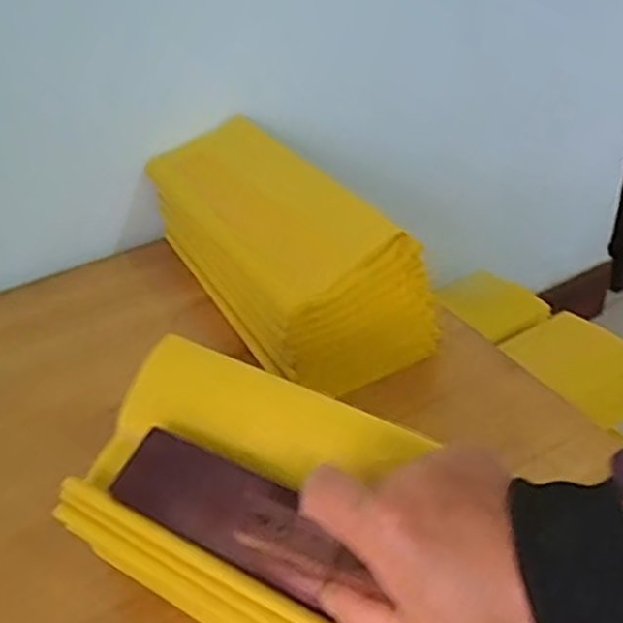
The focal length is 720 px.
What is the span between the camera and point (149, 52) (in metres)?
1.403

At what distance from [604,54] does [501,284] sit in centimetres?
38.5

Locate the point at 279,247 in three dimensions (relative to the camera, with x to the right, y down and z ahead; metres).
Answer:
(-0.025, -0.050, 0.560)

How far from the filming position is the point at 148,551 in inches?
14.29

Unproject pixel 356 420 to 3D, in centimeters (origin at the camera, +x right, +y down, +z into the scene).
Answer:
(2.3, 5.6, 37.3)

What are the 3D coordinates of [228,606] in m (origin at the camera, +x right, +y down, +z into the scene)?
(-0.040, 0.140, 0.341)

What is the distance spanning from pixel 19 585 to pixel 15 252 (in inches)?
14.74

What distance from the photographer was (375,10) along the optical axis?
49.29 inches

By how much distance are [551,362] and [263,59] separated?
84.3 centimetres

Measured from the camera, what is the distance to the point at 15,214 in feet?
2.407

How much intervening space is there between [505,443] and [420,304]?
121 millimetres

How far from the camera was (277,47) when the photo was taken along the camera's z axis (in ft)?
4.522

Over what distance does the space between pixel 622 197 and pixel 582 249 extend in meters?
0.114

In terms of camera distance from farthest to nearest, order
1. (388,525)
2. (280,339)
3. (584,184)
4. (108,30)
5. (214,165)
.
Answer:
(108,30) > (584,184) > (214,165) > (280,339) > (388,525)

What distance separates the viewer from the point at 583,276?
121.5 cm

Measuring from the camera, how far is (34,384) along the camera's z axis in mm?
591

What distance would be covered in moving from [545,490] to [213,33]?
50.94 inches

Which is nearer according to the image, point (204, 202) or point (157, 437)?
point (157, 437)

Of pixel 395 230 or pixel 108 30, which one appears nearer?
pixel 395 230

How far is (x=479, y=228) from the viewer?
123.5 centimetres

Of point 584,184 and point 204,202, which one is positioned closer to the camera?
point 204,202

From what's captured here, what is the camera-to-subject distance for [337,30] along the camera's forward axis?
127.8cm

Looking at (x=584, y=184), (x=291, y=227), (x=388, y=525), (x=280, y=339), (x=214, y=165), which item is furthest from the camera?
(x=584, y=184)
